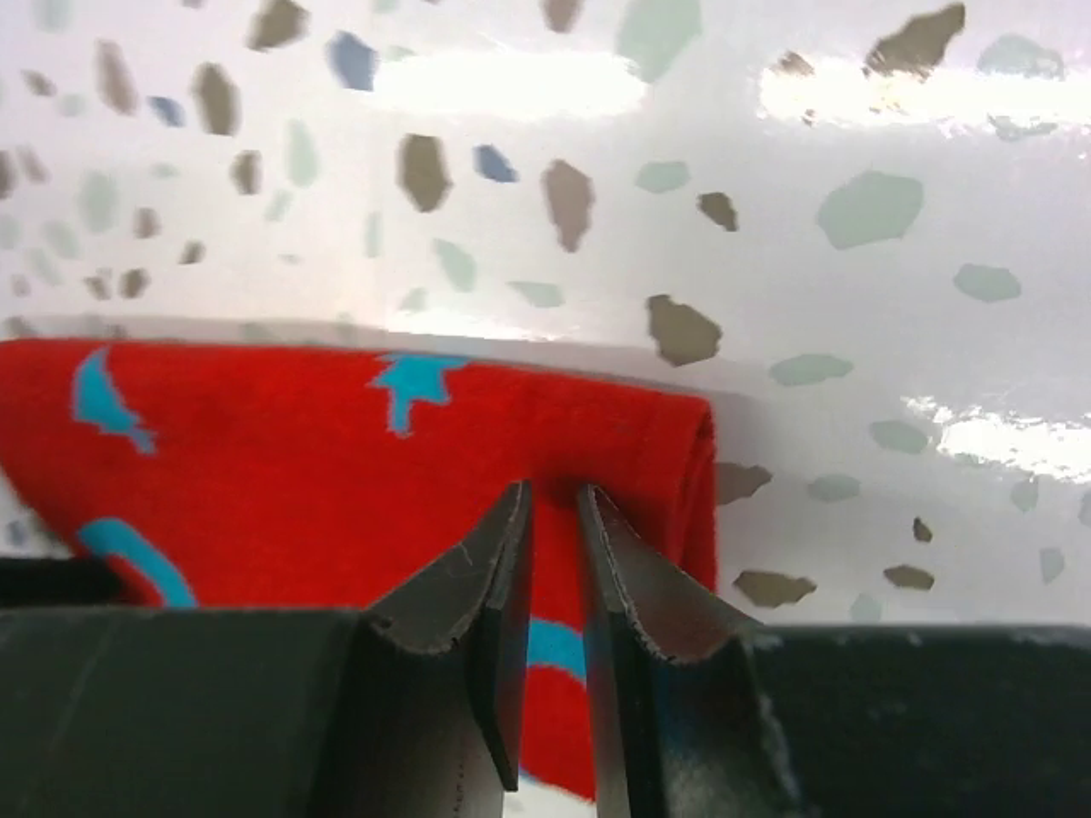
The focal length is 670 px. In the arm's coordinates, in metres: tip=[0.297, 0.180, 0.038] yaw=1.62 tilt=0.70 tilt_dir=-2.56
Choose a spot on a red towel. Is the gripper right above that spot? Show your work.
Red towel: at (251, 476)
Where the gripper would land: (566, 488)
Error right in the picture: about -0.110 m
Error up in the picture: about -0.018 m
Picture right, in the arm's axes = (cos(yaw), sin(yaw)) = (cos(1.62), sin(1.62)) = (-0.049, 0.999)
Picture up, in the arm's axes = (-sin(yaw), cos(yaw)) = (-0.999, -0.049)
Move = error right * picture right + error up * picture up = -0.110 * (-0.049, 0.999) + (-0.018) * (-0.999, -0.049) = (0.023, -0.109) m
Target = tip + move = (0.297, 0.180) + (0.023, -0.109) = (0.320, 0.071) m
Distance to move = sqrt(0.023^2 + (-0.109)^2) = 0.111 m
Lined up (within 0.02 m)? 0.111 >= 0.02, so no
